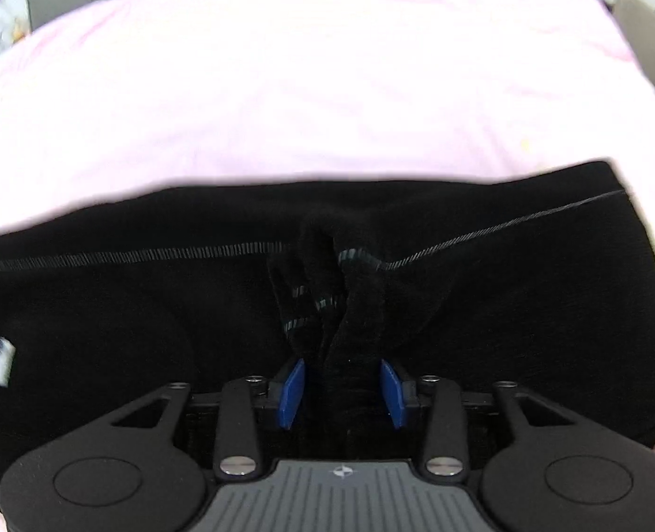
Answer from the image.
Question: What's the distance from my viewpoint to the pink bedspread near column 340, row 83 in centimetres?
Answer: about 33.0 centimetres

Question: Give the depth of point column 539, row 305 relative to the camera. Give it in centimetres.
Answer: about 16.5 centimetres

Question: distance from camera to point column 226, row 134 in centimetres?
Answer: about 28.5 centimetres

Question: Which is more close to camera, point column 494, row 244 or point column 540, row 95?
Answer: point column 494, row 244

Question: the depth at point column 92, row 227 in centimetres?
Answer: about 18.6 centimetres

Question: What depth does the camera see point column 207, row 50 at in centimetres?
Answer: about 37.9 centimetres

